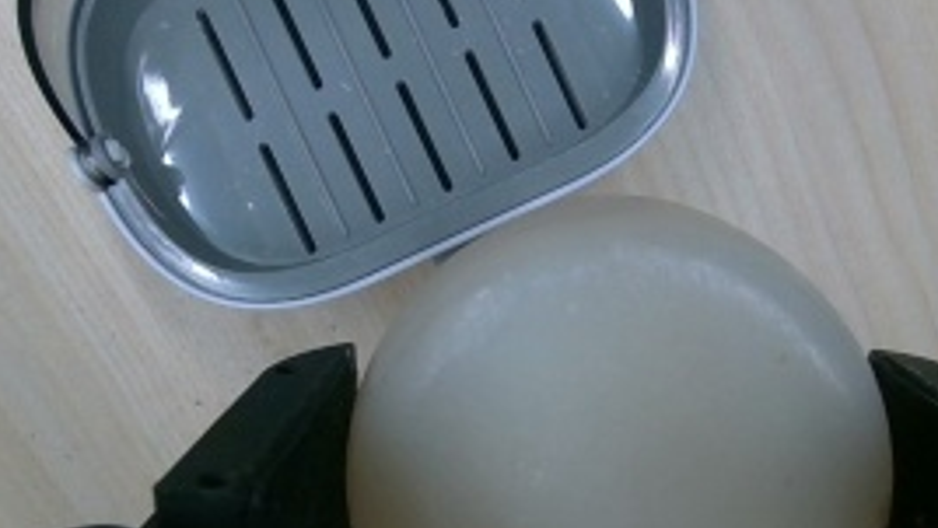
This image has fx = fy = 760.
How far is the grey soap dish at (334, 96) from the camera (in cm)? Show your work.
Real size ≈ 14.3 cm
Opposite edges: (61, 118), (663, 118)
Apparent size = 663 - 61 = 602 px
Distance from the camera = focal length * real size / apparent size = 760 * 14.3 / 602 = 18.1 cm
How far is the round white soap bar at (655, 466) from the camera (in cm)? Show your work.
Real size ≈ 5.9 cm
Opposite edges: (351, 466), (890, 466)
Apparent size = 890 - 351 = 539 px
Distance from the camera = focal length * real size / apparent size = 760 * 5.9 / 539 = 8.3 cm
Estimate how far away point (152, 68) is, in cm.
18.2
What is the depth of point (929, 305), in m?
0.235
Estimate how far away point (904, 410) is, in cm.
8.7
